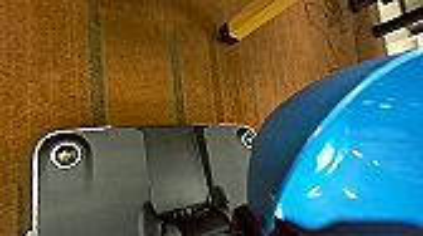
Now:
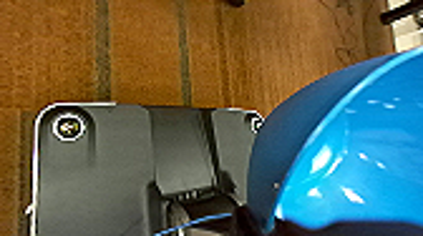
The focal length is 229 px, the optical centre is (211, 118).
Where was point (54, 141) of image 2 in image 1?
[52, 169]
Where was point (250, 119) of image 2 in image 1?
[242, 134]
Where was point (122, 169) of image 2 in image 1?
[118, 192]
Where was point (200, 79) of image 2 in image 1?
[192, 95]
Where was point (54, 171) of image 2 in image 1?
[53, 199]
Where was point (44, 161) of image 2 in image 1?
[43, 190]
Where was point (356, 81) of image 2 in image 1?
on the gripper
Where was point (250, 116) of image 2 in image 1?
[242, 131]
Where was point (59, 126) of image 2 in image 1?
[56, 154]
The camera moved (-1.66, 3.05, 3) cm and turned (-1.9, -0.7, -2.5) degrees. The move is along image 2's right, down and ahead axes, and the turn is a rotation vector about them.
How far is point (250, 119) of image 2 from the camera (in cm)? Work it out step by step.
Same point in image 1: (242, 134)
Lens distortion: small
With the camera's turn undone = (242, 134) rotated by (1.9, 0.7, 2.5) degrees = (244, 128)
Shift in y = 128 - 119 = 9 px, too small to triangulate
Depth by eye ≈ 75.3 cm
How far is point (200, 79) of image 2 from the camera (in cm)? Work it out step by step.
Same point in image 1: (192, 95)
Lens distortion: small
With the camera's turn undone = (192, 95) rotated by (1.9, 0.7, 2.5) degrees = (196, 87)
Shift in y = 87 - 79 = 8 px, too small to triangulate
Depth by eye ≈ 100.0 cm
